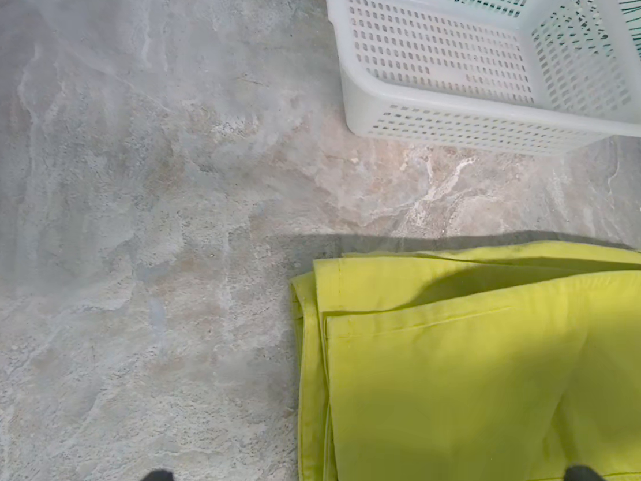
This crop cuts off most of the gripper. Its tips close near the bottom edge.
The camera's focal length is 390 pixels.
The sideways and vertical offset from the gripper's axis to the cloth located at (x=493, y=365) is 10.6 centimeters right and 13.8 centimeters down.
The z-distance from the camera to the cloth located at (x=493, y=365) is 33.1 centimeters.
